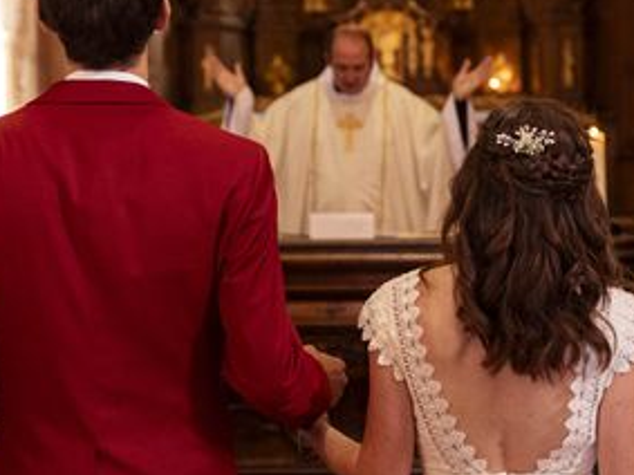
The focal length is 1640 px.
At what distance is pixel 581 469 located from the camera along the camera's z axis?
2605mm

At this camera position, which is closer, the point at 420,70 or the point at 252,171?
the point at 252,171

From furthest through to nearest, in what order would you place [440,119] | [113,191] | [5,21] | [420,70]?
1. [420,70]
2. [5,21]
3. [440,119]
4. [113,191]

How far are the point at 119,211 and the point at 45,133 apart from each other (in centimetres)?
16

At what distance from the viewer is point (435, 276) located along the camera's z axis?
8.30 feet

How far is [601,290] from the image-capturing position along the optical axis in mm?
2436

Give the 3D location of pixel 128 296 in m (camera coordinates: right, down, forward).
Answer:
(-0.26, 0.08, 2.32)

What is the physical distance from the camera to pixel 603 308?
2477 millimetres

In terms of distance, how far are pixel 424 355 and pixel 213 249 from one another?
39 cm

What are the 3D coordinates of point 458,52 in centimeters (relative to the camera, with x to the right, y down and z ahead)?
(153, -200, 1770)

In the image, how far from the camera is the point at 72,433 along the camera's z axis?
2325 mm

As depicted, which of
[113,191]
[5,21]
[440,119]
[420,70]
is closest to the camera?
[113,191]

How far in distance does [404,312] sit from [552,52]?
14400mm

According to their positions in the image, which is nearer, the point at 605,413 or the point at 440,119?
the point at 605,413

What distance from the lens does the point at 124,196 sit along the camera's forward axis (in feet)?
7.54

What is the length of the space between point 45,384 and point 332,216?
3.50m

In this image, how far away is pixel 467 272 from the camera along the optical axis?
243 centimetres

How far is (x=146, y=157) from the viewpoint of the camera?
2.31m

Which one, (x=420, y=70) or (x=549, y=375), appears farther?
(x=420, y=70)

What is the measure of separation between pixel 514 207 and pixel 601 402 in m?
0.35

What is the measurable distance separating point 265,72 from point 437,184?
1061 cm

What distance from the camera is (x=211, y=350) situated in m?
2.39

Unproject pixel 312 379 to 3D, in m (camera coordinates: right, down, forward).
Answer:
(-0.01, 0.21, 2.40)
